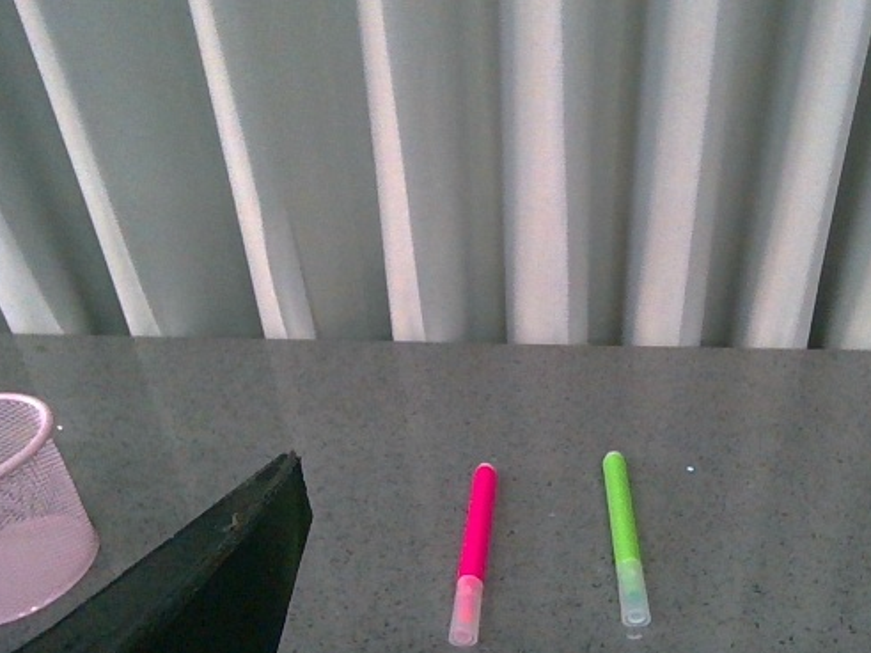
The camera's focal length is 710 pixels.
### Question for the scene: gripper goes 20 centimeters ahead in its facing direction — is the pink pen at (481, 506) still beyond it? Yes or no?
yes

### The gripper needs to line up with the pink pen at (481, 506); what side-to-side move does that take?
left by 3.8 centimeters

